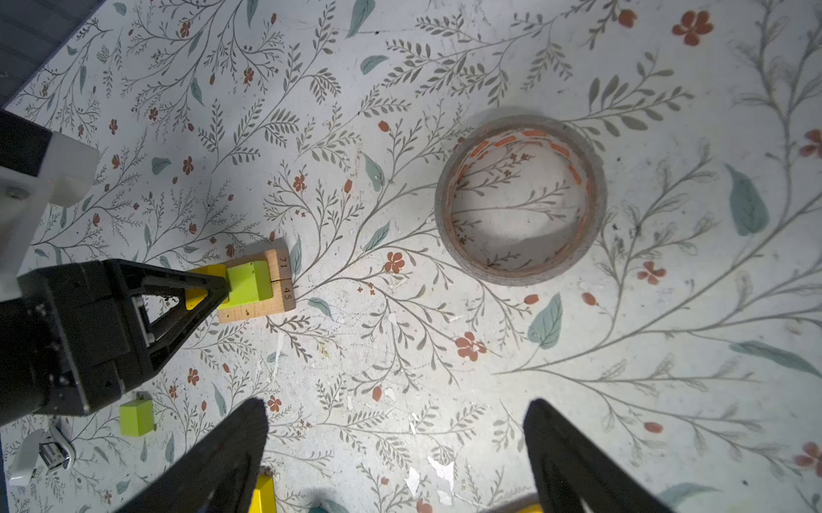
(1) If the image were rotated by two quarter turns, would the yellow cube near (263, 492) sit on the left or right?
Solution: right
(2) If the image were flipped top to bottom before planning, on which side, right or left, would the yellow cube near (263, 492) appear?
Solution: left
